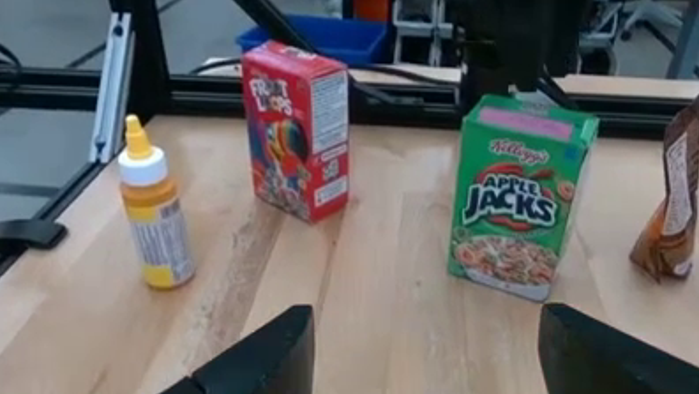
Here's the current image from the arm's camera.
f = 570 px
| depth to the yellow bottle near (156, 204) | 36 cm. |
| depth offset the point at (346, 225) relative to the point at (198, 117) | -18 cm. |
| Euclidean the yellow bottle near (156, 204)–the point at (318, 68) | 15 cm. |
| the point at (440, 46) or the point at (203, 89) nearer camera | The point at (203, 89). |
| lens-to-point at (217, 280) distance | 40 cm. |
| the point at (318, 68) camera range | 41 cm. |
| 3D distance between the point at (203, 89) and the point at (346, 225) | 31 cm. |
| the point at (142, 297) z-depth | 39 cm. |
